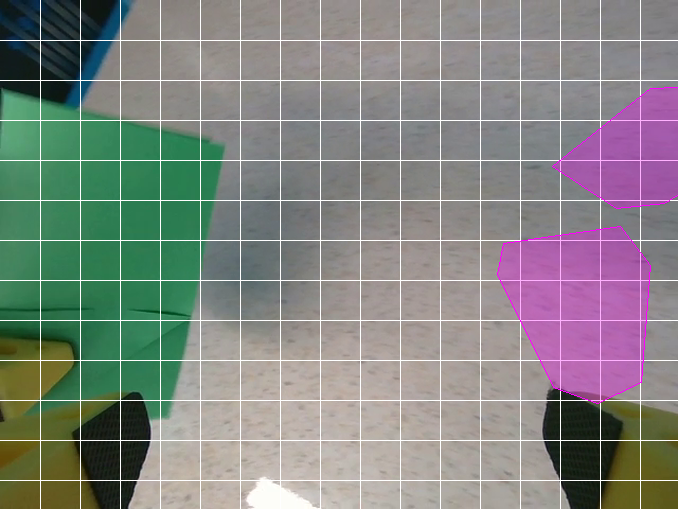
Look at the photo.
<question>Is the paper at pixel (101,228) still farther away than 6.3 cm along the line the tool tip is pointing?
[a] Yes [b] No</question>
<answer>[a]</answer>
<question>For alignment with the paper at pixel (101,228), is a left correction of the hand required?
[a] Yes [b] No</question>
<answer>[a]</answer>
